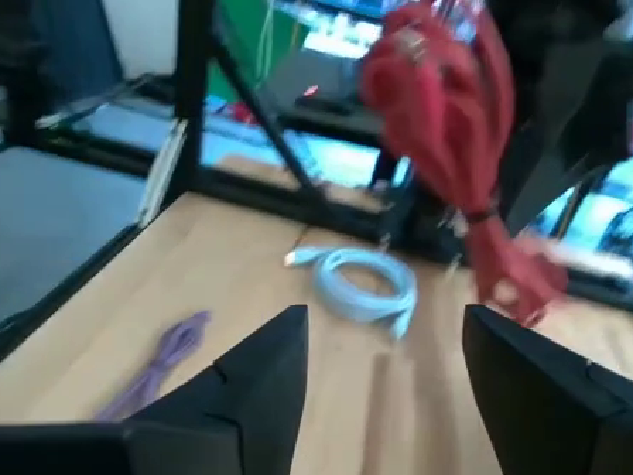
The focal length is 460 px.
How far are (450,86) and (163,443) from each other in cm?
11.3

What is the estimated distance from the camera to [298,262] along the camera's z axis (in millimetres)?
598

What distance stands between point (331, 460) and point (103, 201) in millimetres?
2087

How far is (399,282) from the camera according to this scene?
1.923 feet

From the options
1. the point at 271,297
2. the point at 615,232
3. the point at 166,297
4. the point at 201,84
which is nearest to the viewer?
the point at 166,297

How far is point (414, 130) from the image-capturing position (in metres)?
0.126

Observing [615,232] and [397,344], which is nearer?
[397,344]

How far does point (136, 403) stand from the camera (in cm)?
38.3

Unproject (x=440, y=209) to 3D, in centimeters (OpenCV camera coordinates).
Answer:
(17.9, -4.0, 65.1)

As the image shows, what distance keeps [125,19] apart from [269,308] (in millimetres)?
3196

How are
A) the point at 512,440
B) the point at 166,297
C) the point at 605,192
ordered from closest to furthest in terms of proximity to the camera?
the point at 512,440 → the point at 166,297 → the point at 605,192

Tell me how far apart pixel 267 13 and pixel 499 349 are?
133.71 inches

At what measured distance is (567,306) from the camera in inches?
25.19

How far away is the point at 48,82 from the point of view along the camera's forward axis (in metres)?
0.692

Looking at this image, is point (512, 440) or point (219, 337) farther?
point (219, 337)

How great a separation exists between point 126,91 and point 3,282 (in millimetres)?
1990

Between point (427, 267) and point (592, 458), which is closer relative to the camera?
point (592, 458)

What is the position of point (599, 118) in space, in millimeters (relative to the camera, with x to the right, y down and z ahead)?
(118, -50, 182)

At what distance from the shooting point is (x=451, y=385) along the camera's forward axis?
47.2 centimetres

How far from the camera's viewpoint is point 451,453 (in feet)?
1.319

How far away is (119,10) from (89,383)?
10.659ft

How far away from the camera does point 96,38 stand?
2.956m

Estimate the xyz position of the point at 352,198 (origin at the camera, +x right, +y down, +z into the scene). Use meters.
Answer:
(0.063, -0.066, 0.783)
